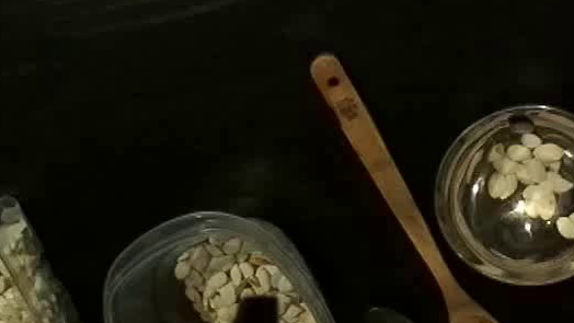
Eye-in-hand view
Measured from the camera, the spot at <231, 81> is 601 mm away.
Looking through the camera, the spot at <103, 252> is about 672 mm away.
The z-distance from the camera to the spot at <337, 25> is 568 mm.
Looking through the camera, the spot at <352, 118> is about 578 mm away.
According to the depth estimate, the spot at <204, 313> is 648 mm from the camera.
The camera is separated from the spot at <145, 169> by 639 mm.
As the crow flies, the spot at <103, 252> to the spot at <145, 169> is 87 mm.
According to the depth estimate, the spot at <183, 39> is 601 mm from the camera.
